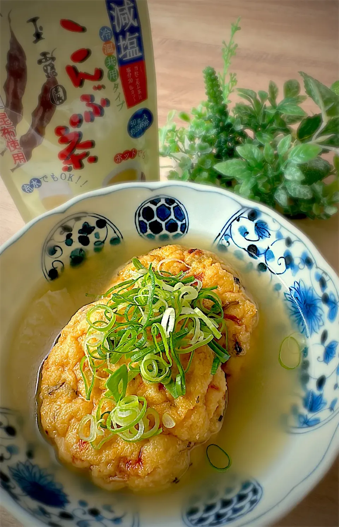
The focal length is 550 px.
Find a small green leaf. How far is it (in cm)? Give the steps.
Pixel: (303, 153)
Edge pixels: (288, 157), (321, 148)
Size in the image = √((321 − 288)² + (157 − 148)²) = 34 px
True size ≈ 2.2 cm
Distance from the camera = focal length × true size / size in the image = 550 × 2.2 / 34 = 35.6 cm
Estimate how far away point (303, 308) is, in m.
0.36
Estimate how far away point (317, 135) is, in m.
0.39
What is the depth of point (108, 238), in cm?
40.0
